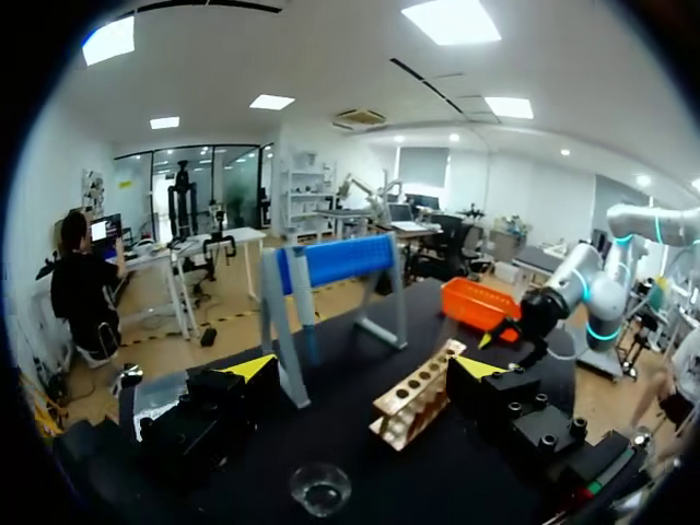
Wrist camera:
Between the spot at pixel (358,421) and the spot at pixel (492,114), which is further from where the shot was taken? the spot at pixel (492,114)
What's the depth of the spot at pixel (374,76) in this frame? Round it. about 2.0 m
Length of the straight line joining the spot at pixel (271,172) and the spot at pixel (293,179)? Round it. about 0.7 m
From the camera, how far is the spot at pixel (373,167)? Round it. about 5.7 m
